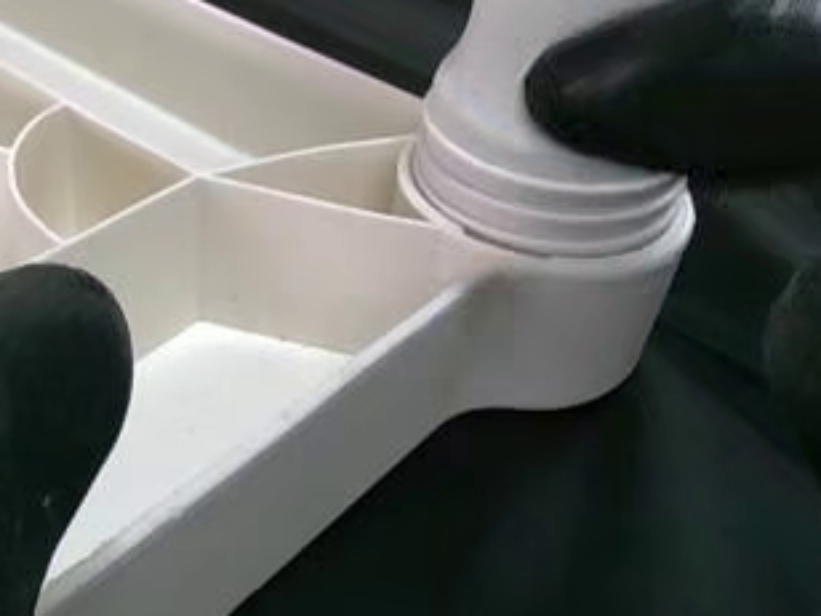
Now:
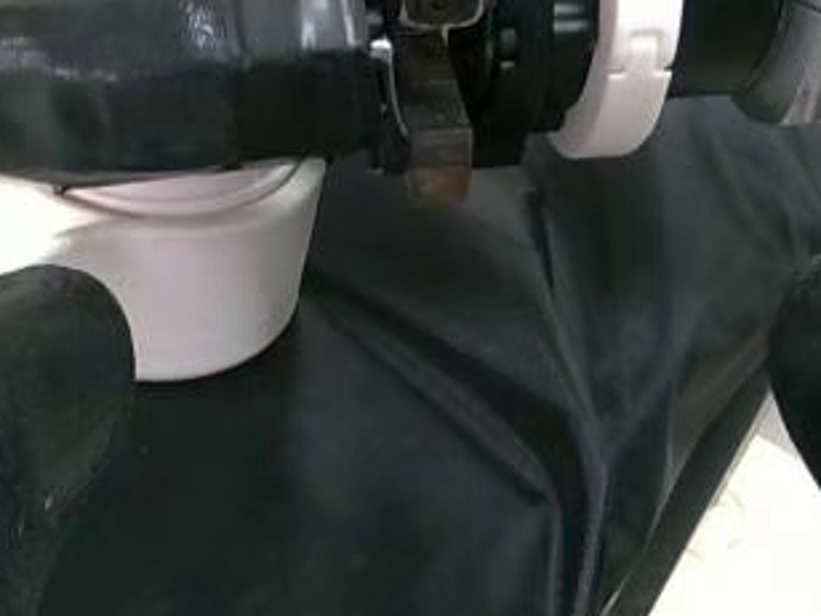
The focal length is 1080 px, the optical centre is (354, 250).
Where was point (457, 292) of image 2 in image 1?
hidden
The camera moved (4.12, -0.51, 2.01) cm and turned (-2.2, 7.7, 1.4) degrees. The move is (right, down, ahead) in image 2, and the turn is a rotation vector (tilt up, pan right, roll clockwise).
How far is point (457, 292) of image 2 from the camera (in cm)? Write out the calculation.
In image 1: hidden, so can't triangulate
Estimated depth ≈ 20.3 cm
